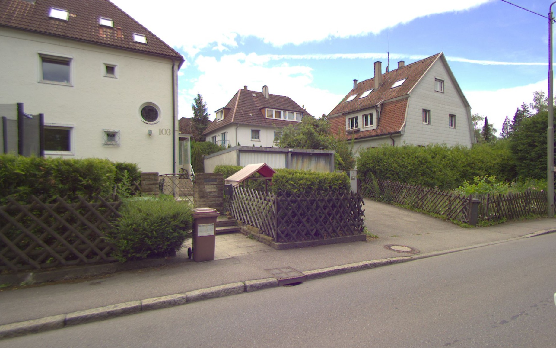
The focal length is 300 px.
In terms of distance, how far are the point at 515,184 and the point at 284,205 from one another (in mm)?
14920

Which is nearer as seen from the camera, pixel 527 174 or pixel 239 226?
pixel 239 226

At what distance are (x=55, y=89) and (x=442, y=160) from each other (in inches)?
739

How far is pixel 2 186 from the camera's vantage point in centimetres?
442

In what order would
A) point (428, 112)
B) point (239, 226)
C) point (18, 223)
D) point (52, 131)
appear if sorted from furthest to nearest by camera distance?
point (428, 112) → point (52, 131) → point (239, 226) → point (18, 223)

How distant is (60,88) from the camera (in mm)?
12666

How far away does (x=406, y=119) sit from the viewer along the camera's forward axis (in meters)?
23.9

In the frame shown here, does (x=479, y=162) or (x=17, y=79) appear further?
(x=479, y=162)

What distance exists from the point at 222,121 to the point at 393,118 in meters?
18.7

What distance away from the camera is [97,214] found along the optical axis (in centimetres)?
465

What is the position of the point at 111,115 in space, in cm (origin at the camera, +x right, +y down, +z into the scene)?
(-758, -254, 1358)

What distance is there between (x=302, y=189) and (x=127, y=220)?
3603 millimetres

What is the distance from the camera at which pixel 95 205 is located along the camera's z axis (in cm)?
461

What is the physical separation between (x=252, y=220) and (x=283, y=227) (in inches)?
44.9

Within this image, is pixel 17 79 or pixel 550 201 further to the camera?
pixel 550 201

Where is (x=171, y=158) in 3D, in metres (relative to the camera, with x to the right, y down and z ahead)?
(-5.31, -0.72, 14.86)

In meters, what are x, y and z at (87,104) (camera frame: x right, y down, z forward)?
(-8.35, -2.92, 13.15)

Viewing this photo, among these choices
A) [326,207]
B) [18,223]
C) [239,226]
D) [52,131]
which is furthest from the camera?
[52,131]

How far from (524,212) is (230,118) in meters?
26.6

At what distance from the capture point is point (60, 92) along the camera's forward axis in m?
12.7

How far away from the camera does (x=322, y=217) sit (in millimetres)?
7324

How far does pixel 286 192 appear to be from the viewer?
677 centimetres

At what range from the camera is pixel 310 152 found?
17529 millimetres
